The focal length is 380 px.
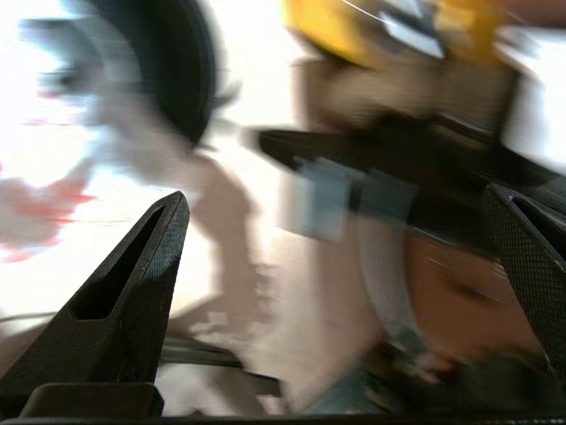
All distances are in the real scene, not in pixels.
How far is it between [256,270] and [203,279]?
137 millimetres

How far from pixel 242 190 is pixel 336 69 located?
1.139 feet

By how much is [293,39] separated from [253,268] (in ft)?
1.690

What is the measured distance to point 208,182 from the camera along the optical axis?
0.771 m

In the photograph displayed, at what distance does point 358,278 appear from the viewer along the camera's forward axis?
3.827 ft

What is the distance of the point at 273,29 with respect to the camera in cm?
78.7

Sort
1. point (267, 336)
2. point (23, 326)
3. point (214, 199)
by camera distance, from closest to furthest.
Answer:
1. point (23, 326)
2. point (214, 199)
3. point (267, 336)

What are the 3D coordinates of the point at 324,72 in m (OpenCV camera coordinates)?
(0.097, -0.326, 0.891)

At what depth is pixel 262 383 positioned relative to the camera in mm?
639

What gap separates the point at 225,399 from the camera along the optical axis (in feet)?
1.874

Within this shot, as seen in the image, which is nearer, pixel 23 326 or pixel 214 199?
pixel 23 326

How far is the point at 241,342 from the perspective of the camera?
2.988 feet

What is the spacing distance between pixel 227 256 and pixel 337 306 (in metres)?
0.439

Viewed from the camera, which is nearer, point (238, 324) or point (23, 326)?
point (23, 326)

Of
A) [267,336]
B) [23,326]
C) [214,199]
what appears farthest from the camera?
[267,336]

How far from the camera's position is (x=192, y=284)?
2.608 feet

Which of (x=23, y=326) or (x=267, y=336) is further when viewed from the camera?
(x=267, y=336)

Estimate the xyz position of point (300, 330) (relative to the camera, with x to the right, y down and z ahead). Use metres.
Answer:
(0.050, 0.323, 1.042)

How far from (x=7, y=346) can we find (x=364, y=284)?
0.898m

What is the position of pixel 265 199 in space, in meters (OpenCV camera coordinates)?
(-0.040, -0.028, 0.873)

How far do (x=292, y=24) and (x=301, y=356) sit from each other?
84.1 centimetres

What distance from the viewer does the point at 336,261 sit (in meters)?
1.080

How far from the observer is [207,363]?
555 millimetres
